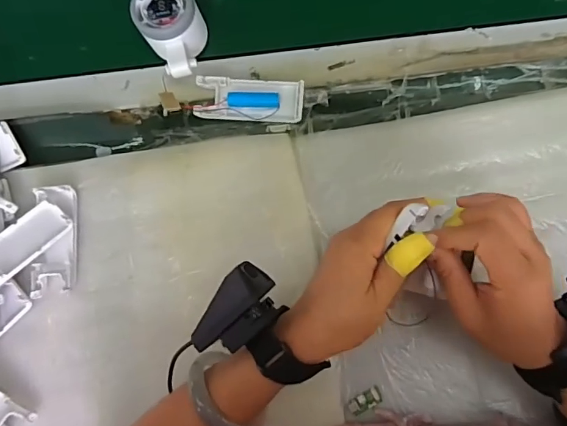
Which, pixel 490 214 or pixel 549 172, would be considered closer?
pixel 490 214

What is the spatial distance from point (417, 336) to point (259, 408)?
15.3cm

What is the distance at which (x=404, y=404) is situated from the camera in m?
0.371

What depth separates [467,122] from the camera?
1.342 feet

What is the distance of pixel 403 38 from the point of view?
44.5 centimetres

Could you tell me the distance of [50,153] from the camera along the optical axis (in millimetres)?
486

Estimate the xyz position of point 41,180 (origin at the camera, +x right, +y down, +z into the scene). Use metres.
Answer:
(-0.234, -0.030, 0.457)

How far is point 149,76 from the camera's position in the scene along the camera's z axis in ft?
1.523

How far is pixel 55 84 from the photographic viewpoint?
1.643ft

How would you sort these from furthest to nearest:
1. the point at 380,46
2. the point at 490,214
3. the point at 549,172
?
the point at 380,46
the point at 549,172
the point at 490,214

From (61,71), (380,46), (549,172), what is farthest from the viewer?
(61,71)

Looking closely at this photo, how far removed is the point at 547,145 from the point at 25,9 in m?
0.700

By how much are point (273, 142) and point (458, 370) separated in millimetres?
267

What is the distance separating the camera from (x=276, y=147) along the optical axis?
1.407 feet

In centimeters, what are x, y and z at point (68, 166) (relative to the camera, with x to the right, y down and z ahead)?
(-21.0, -4.4, 45.9)

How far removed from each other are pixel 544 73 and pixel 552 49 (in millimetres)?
28

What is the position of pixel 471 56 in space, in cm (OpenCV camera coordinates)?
(18.5, -15.2, 43.2)

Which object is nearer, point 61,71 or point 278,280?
point 278,280

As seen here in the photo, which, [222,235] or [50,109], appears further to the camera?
[50,109]

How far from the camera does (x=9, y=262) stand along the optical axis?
16.61 inches

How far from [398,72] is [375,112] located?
0.047m

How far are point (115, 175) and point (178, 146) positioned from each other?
6.7 cm

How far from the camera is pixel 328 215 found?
0.409 metres
